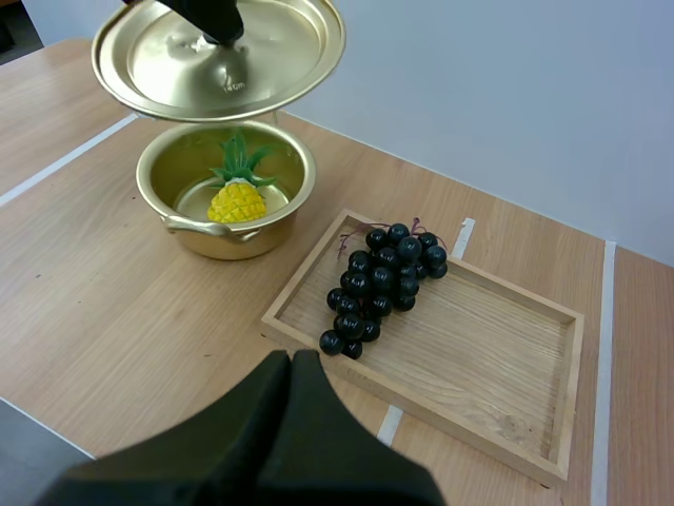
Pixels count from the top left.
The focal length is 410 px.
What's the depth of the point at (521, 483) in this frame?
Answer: 309 mm
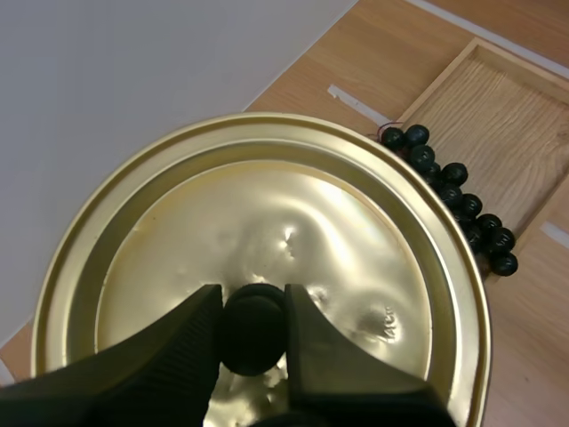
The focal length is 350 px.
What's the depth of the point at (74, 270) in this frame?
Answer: 134 mm
